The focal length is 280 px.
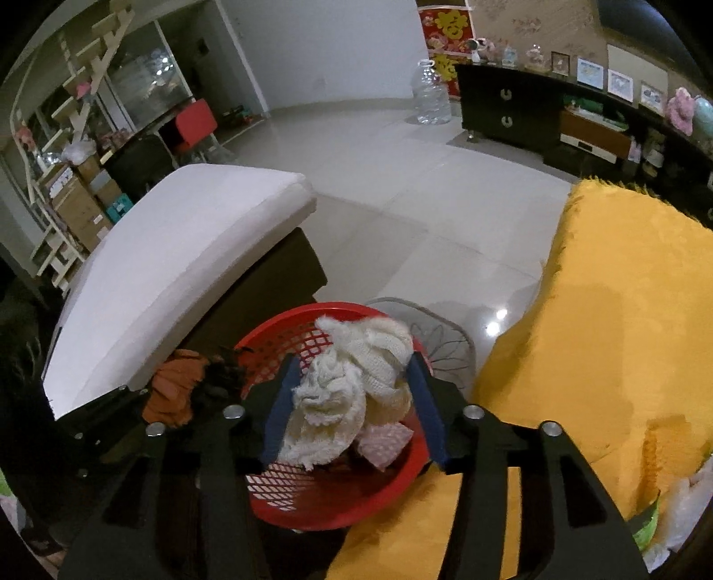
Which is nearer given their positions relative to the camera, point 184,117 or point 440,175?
point 440,175

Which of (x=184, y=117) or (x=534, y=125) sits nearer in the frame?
(x=534, y=125)

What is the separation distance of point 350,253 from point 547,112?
1.082 metres

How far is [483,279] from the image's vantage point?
707 millimetres

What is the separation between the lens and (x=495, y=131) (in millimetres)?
1037

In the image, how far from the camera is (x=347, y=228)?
100.0cm

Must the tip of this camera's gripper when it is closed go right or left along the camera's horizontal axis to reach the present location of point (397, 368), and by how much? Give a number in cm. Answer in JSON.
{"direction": "right", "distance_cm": 1.9}

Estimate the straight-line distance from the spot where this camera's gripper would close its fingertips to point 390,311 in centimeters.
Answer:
33.3

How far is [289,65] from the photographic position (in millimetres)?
2043

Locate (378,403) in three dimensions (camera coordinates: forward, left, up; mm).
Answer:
(130, -12, -55)

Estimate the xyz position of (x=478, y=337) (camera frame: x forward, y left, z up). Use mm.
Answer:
(613, -299, -105)

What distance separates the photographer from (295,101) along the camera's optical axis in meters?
2.467

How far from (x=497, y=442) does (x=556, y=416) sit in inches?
6.27

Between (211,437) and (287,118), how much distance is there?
3.196 m

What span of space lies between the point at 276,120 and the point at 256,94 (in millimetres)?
687

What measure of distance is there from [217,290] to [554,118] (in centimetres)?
137.9

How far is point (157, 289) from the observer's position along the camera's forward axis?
13.77 inches

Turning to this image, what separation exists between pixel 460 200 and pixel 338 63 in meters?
1.899

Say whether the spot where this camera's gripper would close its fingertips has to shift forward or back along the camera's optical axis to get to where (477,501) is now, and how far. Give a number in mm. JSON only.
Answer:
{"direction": "back", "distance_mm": 84}

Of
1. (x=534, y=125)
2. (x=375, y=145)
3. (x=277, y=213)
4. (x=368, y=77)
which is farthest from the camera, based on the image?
(x=368, y=77)

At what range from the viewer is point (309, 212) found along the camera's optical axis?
1.602 ft

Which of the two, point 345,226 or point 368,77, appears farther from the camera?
point 368,77

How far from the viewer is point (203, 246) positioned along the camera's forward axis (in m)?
0.380

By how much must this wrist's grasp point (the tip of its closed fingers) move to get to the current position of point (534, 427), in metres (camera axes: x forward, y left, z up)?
(0.029, -0.136, -0.066)

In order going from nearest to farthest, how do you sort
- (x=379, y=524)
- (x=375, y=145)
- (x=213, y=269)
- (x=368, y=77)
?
(x=379, y=524) < (x=213, y=269) < (x=375, y=145) < (x=368, y=77)

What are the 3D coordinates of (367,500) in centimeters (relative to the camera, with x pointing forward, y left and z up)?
(14.3, -0.8, -13.6)

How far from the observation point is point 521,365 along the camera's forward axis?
19.3cm
